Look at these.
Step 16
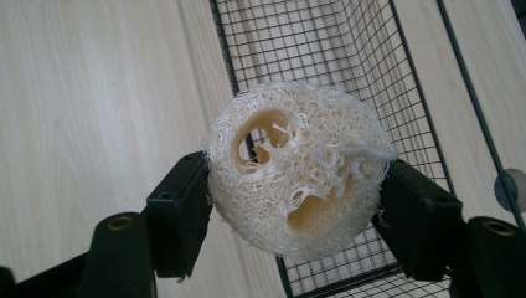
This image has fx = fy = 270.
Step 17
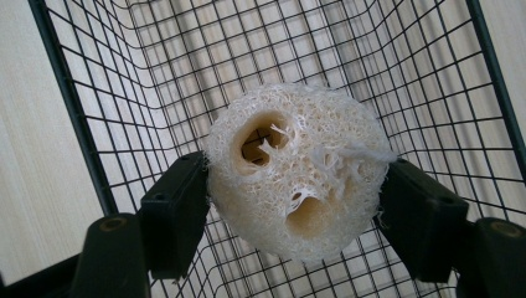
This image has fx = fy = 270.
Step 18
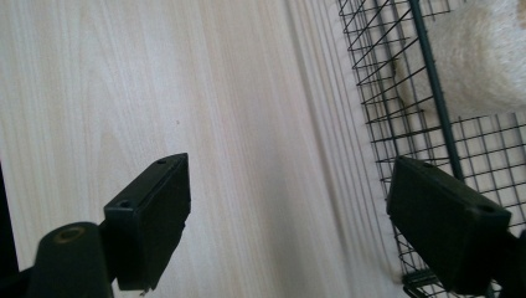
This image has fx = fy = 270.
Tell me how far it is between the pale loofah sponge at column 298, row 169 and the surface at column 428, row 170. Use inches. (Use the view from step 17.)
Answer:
5.4 inches
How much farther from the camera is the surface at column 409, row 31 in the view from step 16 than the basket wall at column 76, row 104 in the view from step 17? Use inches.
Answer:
8.5 inches
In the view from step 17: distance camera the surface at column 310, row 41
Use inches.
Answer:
6.7 inches
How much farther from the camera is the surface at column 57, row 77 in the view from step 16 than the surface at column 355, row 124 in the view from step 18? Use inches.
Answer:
3.1 inches
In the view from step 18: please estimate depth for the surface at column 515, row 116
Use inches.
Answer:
7.5 inches
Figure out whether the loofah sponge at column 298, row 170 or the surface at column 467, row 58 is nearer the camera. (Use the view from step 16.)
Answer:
the loofah sponge at column 298, row 170
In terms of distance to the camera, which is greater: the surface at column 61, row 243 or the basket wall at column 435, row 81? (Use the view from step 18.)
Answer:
the basket wall at column 435, row 81
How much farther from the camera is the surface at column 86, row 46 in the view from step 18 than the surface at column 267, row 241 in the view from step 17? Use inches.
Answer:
4.0 inches
